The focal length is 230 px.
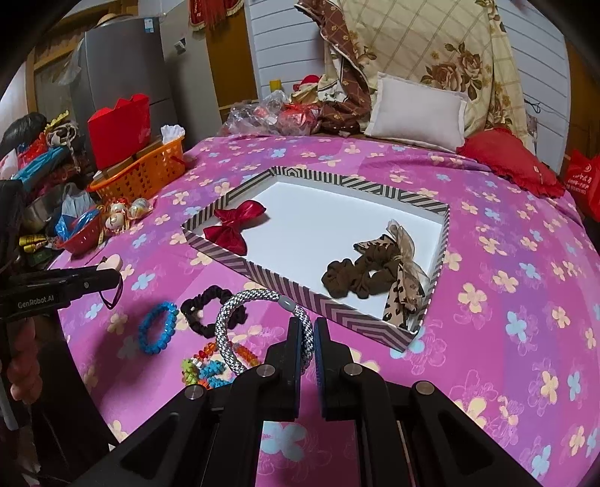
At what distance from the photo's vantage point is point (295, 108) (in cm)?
85.5

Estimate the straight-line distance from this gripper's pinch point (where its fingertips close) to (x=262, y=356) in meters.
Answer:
0.088

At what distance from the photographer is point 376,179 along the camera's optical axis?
0.424 m

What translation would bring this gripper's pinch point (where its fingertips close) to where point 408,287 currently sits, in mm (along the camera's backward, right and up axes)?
(-55, 91, 18)

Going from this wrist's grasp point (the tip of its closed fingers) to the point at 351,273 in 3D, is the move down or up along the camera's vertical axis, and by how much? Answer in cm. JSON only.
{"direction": "up", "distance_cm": 3.0}

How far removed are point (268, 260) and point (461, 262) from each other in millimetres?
250

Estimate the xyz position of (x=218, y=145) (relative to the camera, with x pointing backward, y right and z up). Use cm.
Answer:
(-74.2, -31.3, 45.3)

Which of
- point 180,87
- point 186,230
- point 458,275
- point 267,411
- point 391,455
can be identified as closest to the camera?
point 391,455

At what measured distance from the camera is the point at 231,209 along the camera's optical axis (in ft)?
1.216

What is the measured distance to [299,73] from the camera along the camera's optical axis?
0.908 meters

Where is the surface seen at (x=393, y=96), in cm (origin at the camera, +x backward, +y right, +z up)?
(-72.0, 38.5, 71.1)

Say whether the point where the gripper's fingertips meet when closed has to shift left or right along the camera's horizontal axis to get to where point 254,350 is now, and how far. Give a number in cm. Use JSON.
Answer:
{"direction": "left", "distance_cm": 4.5}

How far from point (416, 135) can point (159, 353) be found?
0.965 m

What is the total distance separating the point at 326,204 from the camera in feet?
1.182

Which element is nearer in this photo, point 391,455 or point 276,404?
point 391,455

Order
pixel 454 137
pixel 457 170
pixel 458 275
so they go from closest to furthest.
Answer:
1. pixel 458 275
2. pixel 457 170
3. pixel 454 137

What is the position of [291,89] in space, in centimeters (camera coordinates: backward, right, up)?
(-99.0, -5.9, 96.3)

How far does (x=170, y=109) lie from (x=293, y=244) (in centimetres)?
145.7

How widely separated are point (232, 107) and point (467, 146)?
936 mm

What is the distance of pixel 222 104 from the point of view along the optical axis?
118.6 centimetres

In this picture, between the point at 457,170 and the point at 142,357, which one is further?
the point at 457,170

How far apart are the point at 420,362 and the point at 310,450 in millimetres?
118

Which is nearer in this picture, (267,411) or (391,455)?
(391,455)

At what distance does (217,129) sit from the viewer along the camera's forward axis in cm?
134.5

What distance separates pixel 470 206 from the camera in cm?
33.6

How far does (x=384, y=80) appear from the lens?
73.7 centimetres

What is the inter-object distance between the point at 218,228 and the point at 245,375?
0.857 ft
